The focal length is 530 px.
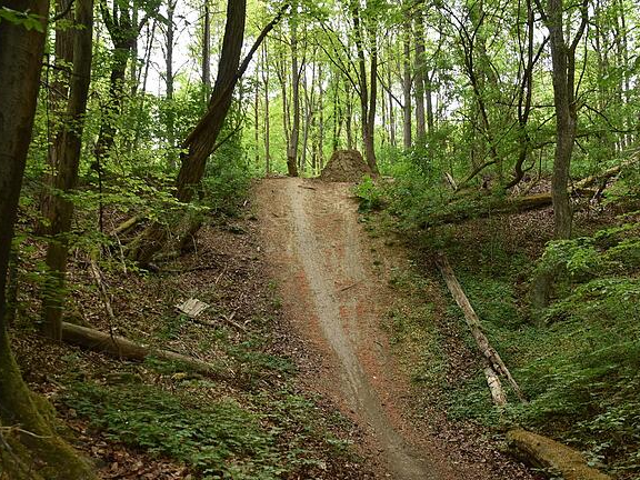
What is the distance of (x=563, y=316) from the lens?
11399 mm

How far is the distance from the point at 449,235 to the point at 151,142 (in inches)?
347

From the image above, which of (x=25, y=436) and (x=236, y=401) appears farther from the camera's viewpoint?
(x=236, y=401)

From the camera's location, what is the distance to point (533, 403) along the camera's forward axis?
817cm

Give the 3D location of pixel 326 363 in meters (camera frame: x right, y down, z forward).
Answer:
(0.13, 2.49, 10.59)

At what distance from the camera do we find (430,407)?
9.35 metres

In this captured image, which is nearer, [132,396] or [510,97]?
[132,396]

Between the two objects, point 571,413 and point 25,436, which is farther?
point 571,413

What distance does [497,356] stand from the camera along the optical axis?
10.4m

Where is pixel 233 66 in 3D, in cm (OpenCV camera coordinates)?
(-184, -375, 1151)

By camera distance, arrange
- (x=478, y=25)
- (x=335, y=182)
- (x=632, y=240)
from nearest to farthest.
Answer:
(x=632, y=240) → (x=478, y=25) → (x=335, y=182)

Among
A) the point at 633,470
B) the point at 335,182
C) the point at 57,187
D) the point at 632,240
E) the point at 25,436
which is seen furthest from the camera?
the point at 335,182

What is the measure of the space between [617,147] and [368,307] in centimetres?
1476

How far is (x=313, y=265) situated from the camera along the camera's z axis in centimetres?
1508

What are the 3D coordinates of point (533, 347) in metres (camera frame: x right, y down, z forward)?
(4.41, 2.21, 10.54)

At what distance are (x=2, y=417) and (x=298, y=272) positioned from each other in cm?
1093

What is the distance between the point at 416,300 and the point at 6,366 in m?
10.6

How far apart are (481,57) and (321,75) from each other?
20494mm

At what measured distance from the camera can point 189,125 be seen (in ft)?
40.7

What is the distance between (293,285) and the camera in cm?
1389

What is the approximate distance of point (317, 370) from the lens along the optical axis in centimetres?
1025

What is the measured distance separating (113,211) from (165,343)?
583 centimetres

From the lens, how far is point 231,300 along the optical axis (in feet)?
41.1
